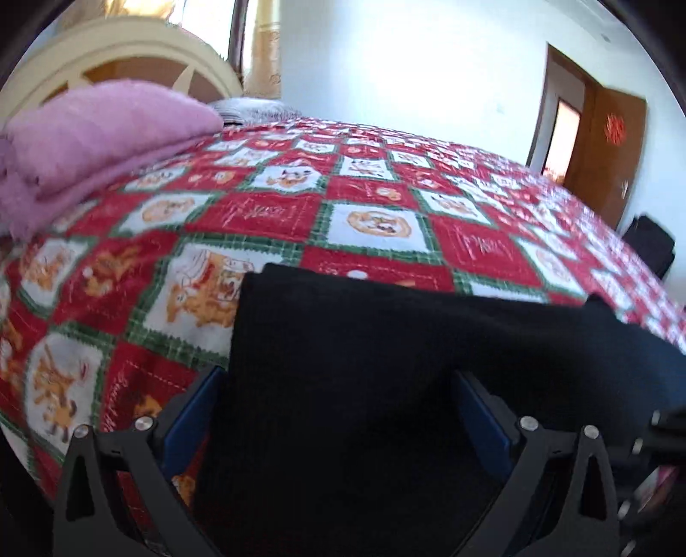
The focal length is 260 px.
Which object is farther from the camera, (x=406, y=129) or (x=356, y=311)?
(x=406, y=129)

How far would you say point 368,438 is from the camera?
0.084m

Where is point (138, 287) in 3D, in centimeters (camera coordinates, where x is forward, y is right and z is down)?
(13.2, -12.3, -0.3)

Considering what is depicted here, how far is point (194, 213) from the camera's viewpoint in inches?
7.71

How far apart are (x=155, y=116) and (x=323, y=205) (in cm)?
40.5

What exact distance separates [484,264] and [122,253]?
279 mm

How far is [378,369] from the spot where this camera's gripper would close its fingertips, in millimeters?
40

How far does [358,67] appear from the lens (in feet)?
5.188

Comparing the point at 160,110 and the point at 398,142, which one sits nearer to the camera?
the point at 160,110

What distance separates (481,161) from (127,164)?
1043 millimetres

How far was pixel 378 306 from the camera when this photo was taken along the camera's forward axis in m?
0.107

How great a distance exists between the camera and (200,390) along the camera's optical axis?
0.260ft

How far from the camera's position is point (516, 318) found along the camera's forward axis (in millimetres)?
120

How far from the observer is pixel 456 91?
1592 mm

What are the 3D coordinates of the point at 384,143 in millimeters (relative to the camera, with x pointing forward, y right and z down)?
(578, 125, -376)

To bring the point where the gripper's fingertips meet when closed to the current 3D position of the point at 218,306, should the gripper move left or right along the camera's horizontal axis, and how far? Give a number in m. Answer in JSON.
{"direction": "left", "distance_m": 0.061}

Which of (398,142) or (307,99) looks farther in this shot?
(307,99)

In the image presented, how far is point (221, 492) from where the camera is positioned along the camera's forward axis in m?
0.067

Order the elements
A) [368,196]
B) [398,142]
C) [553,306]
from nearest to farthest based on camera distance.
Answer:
[553,306]
[368,196]
[398,142]

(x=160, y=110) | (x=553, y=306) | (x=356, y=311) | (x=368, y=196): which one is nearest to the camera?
(x=356, y=311)

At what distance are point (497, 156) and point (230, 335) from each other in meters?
1.639

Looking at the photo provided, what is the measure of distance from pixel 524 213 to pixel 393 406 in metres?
0.461

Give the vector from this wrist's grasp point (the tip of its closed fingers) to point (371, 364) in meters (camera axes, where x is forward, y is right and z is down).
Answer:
(-0.035, 0.014, -0.008)

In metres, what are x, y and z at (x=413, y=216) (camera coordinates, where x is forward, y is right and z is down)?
(0.226, 0.072, -0.069)

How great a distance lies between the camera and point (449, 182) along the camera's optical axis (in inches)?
14.79

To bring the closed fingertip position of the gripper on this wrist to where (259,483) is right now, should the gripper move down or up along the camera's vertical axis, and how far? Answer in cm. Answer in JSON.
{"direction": "down", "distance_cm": 3.1}

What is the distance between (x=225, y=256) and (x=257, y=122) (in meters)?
0.977
